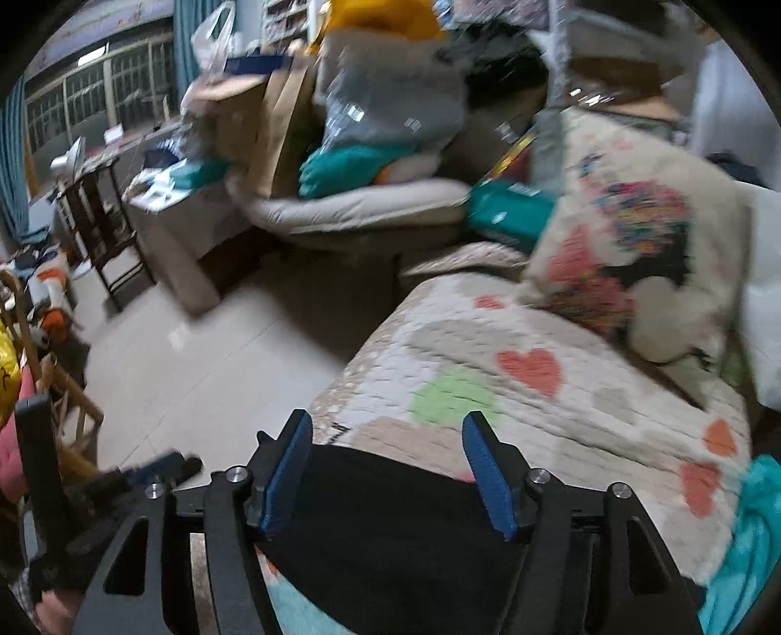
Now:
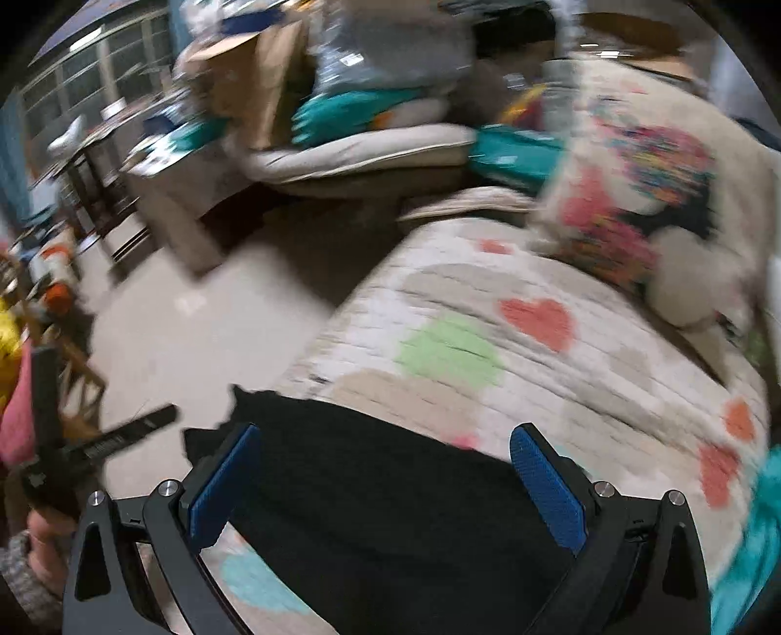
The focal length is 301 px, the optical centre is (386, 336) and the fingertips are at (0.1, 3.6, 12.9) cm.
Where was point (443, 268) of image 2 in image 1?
[445, 324]
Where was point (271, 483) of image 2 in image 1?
[301, 519]
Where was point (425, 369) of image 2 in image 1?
[434, 416]
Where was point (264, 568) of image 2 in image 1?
[298, 597]
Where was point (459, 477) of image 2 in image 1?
[466, 505]
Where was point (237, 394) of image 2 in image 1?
[261, 439]
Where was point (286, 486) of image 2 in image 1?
[316, 520]
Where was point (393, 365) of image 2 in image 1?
[405, 413]
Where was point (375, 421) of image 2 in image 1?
[392, 462]
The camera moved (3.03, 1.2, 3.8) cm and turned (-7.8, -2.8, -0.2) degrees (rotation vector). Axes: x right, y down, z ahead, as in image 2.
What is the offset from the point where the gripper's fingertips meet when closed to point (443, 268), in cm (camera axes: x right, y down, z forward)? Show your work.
Same point in image 1: (445, 324)
Lens distortion: too large to triangulate
Depth by eye ≈ 35.9 cm
Right of the camera ≈ 7.0 cm
Down from the camera ≈ -8.3 cm
Offset = (right, down, depth) - fingertips = (7.0, -8.3, 35.9) - (0.1, 3.6, 12.9) = (6.9, -11.9, 23.0) cm
Would closing now pinch that exact spot? no
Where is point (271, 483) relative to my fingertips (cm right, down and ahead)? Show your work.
Same point in image 1: (301, 519)
Lens distortion: large, but it has little effect on this depth
Corrected for the turn = (301, 519) rotated by (7.8, 2.8, 0.2) degrees = (321, 465)
Disparity in x = 321 - 271 = 50 px
Pixels from centre = 321 - 386 = -65 px
Depth = (focal length * move right - pixels from centre * move ahead) / disparity = (301 * 3.03 - (-65) * 3.8) / 50 = (912.03 - (-247)) / 50 = 1159.03 / 50 = 23.2 cm
Right of the camera ≈ -10.3 cm
Down from the camera ≈ 13.1 cm
Offset = (right, down, depth) - fingertips = (-10.3, 13.1, 23.2) - (0.1, 3.6, 12.9) = (-10.4, 9.5, 10.3) cm
Would closing now pinch that exact spot? no
